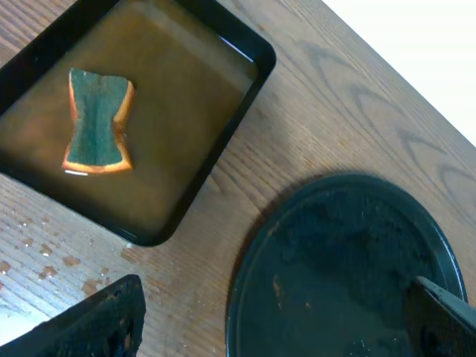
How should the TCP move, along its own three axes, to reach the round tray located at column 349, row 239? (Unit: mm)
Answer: 96 millimeters right, 181 millimeters down, 269 millimeters forward
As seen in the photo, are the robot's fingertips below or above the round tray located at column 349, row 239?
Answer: below
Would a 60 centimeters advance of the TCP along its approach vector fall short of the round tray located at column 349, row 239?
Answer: no
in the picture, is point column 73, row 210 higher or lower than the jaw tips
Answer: higher
